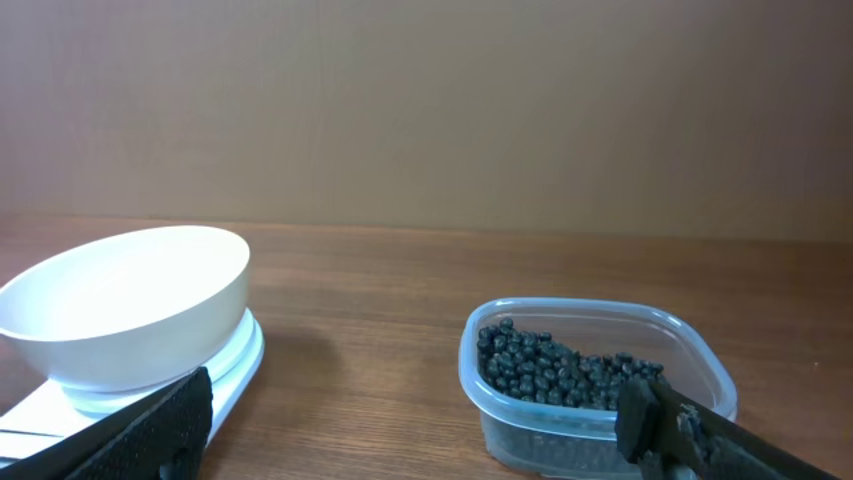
### How far are the tips of the gripper jaws from the white scale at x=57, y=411?
0.343 m

### Would the white bowl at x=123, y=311 remain out ahead of the end effector after it moves 0.13 m forward? Reply YES or NO.
YES

### How far left or right of the fingertips is the white bowl?
0.259 m to the left

